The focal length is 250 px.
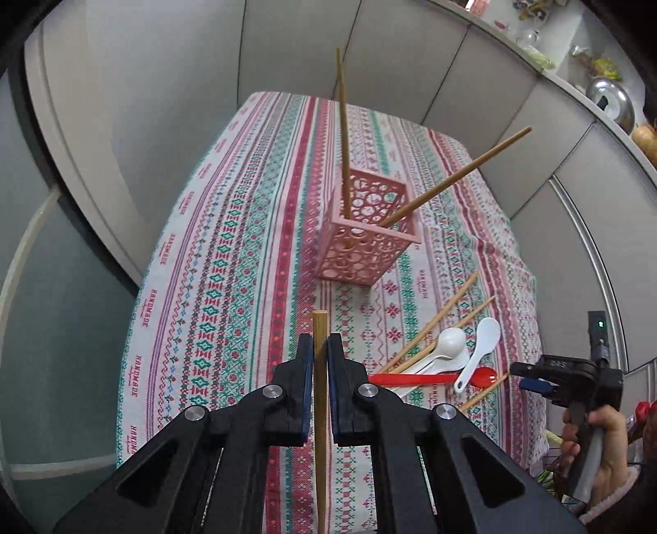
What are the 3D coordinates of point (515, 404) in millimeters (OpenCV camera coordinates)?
(285, 186, 250)

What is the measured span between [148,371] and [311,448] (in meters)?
0.169

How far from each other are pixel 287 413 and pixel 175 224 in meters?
0.280

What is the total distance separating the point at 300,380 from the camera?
3.34 inches

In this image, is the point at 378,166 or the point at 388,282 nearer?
the point at 388,282

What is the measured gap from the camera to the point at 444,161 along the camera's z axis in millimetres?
489

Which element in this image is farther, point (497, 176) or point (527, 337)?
point (497, 176)

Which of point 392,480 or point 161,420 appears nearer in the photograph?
point 392,480

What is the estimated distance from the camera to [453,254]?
1.125 feet

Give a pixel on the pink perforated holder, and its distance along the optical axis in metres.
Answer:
(364, 247), 0.220 metres

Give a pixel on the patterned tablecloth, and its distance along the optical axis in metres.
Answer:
(230, 263), 0.263 metres

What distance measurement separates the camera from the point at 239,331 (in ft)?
0.763

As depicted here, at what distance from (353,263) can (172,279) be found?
7.62 inches

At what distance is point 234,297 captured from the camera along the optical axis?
24.8 cm

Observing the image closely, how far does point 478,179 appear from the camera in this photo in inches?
19.41

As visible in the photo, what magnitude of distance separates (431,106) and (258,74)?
73.3cm

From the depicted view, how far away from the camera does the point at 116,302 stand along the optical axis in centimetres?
27.9

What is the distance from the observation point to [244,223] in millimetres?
290

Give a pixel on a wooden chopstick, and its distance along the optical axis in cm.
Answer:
(319,329), 11.5 cm

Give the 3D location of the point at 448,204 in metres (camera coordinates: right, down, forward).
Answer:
(0.233, -0.133, 0.408)
